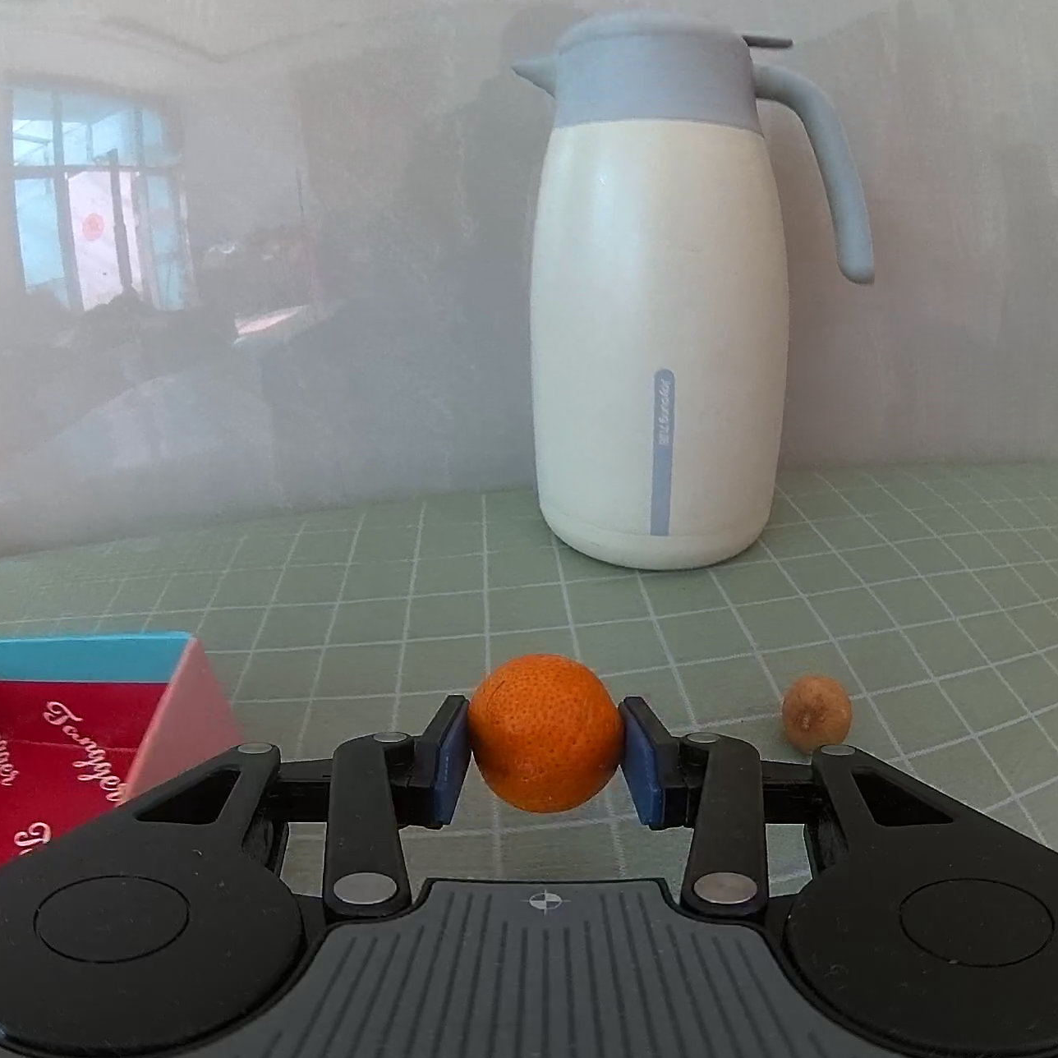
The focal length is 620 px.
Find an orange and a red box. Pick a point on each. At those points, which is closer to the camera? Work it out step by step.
Orange: at (544, 731), depth ≈ 12.0 cm
Red box: at (54, 735), depth ≈ 19.0 cm
Depths: 12.0 < 19.0
Answer: orange
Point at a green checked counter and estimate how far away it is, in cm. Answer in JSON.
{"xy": [915, 653], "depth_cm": 22.7}
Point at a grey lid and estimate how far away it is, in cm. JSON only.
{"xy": [656, 78], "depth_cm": 18.7}
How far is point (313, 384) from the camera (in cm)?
34.8
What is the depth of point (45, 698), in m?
0.182
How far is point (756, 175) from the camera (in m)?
0.212
